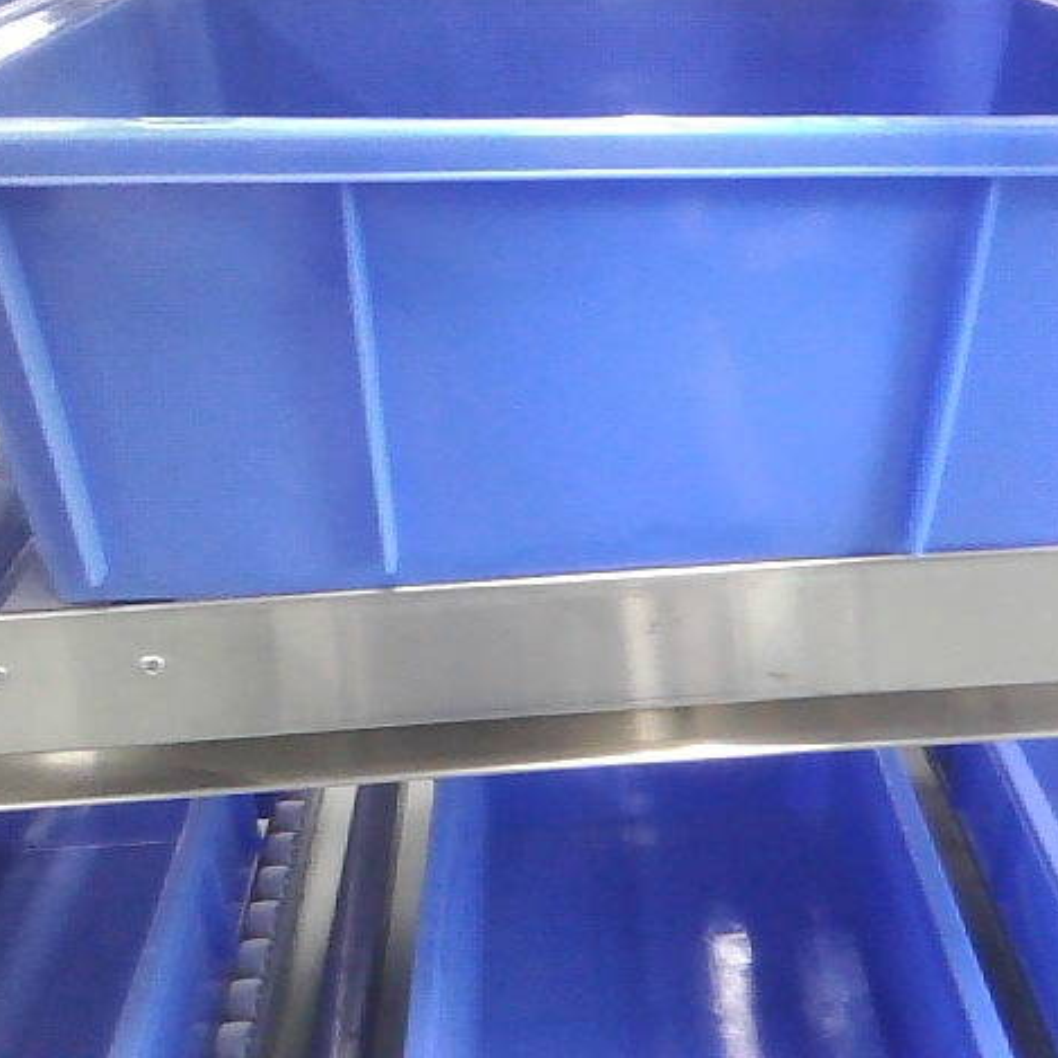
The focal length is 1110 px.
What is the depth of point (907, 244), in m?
0.353
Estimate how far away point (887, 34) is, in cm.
63.5
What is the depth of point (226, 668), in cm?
42.3
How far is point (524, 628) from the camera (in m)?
0.419
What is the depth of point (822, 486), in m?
0.396
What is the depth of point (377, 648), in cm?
41.7
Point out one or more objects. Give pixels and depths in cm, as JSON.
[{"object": "large blue plastic box", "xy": [258, 283], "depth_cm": 34.3}, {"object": "steel shelf rail", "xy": [441, 677], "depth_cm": 42.8}, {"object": "grey roller track", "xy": [301, 856], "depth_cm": 99.5}]
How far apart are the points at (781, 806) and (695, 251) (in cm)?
75.4
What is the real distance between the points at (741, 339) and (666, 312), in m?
0.026
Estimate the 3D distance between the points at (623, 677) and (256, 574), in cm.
14.4
